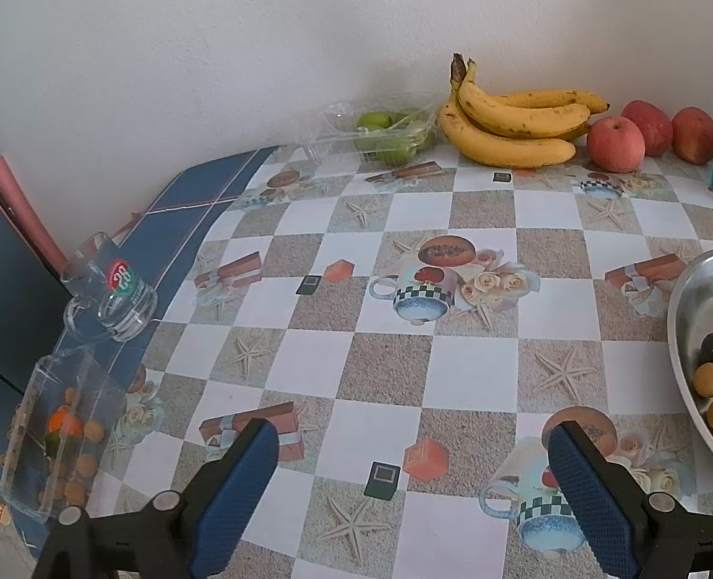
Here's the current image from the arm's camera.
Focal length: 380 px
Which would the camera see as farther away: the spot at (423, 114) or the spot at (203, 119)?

spot at (203, 119)

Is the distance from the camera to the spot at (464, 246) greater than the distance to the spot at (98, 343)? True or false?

False

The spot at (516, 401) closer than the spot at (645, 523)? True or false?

False

